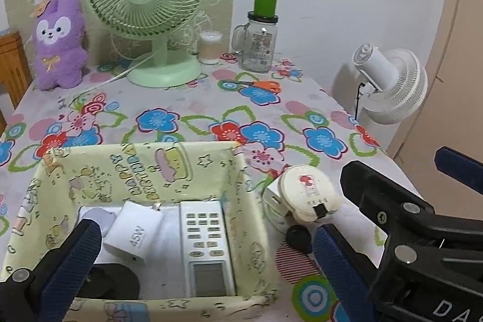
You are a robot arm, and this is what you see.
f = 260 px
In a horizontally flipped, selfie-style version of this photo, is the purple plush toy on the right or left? right
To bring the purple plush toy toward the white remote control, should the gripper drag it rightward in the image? yes
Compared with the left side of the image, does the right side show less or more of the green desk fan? less
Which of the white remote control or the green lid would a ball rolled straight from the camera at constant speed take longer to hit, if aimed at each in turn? the green lid
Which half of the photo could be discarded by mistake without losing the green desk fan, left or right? right
